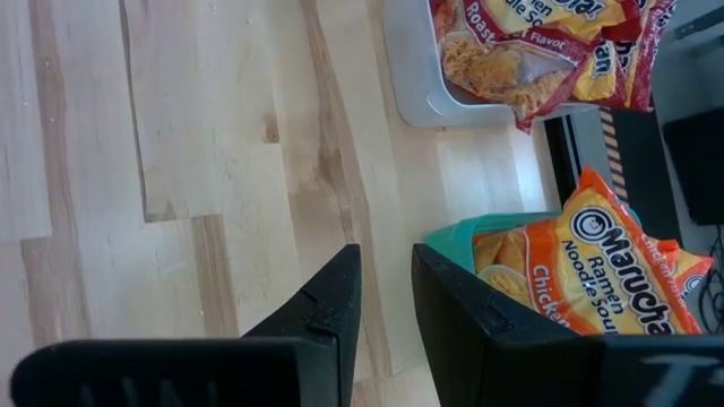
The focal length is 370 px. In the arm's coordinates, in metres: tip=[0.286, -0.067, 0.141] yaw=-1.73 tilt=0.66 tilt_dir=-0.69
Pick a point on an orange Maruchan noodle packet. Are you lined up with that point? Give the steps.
Orange Maruchan noodle packet: at (579, 266)
Going straight down, the gripper lands at: (292, 272)
Gap right in the picture ≈ 0.166 m
Gap up in the picture ≈ 0.003 m
Picture right, in the arm's axes = (cos(yaw), sin(yaw)) = (cos(-1.73), sin(-1.73)) = (-0.159, -0.987)
Picture up, in the arm's axes = (-sin(yaw), cos(yaw)) = (0.987, -0.159)
Move = gap right × picture right + gap up × picture up = 0.166 × (-0.159, -0.987) + 0.003 × (0.987, -0.159) = (-0.023, -0.164) m
Goal = tip + move = (0.286, -0.067) + (-0.023, -0.164) = (0.263, -0.231) m
Length of the move = √((-0.023)² + (-0.164)²) = 0.166 m
Lined up (within 0.02 m)? 0.166 ≥ 0.02, so no
